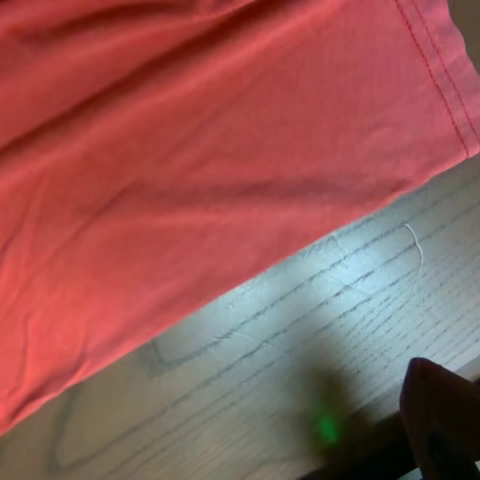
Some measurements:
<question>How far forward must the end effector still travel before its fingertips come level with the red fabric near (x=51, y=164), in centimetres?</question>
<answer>~16.2 centimetres</answer>
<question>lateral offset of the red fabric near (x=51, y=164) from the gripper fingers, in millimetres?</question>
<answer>75 millimetres to the left</answer>
